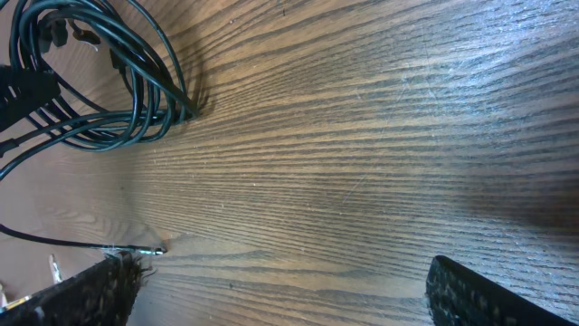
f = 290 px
Looking through the camera, point (x=225, y=199) is about 21.5 cm away.
The estimated distance from point (x=503, y=104) to point (x=545, y=223) is 4.3 cm.
Measured from the camera, point (x=136, y=91) is 19.3 cm away.
From the lens, point (x=545, y=223) is about 9.9 cm away.
The distance between the lens and point (x=60, y=60) is 38.7 cm.
Between point (x=117, y=107) and point (x=503, y=104), the one closer to the camera is point (x=503, y=104).
